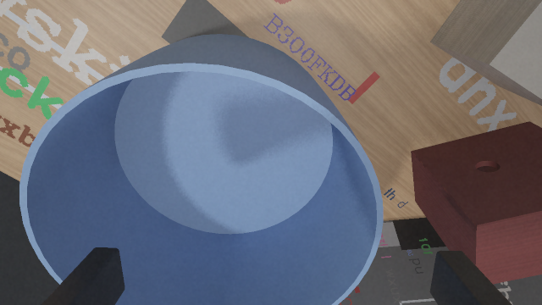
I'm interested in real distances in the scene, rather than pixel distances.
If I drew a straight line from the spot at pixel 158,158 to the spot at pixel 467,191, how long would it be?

15.1 centimeters

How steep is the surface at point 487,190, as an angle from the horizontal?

90 degrees

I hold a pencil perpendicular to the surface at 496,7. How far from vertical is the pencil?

90 degrees

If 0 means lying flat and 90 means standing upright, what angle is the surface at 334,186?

87 degrees

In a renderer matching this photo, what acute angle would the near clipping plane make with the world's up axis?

62 degrees

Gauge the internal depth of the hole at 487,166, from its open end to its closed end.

0.3 centimeters

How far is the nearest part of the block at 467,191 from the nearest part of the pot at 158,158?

4.1 centimeters

